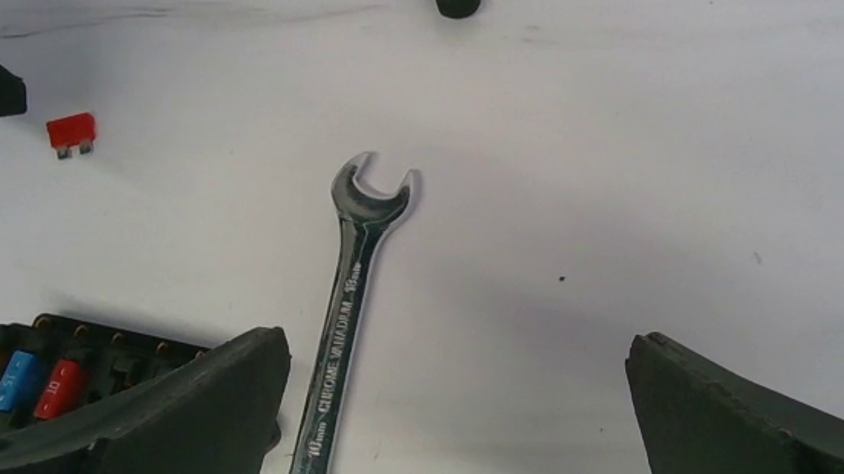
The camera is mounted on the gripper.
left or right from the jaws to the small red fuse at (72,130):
Left.
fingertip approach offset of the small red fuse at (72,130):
14 cm.
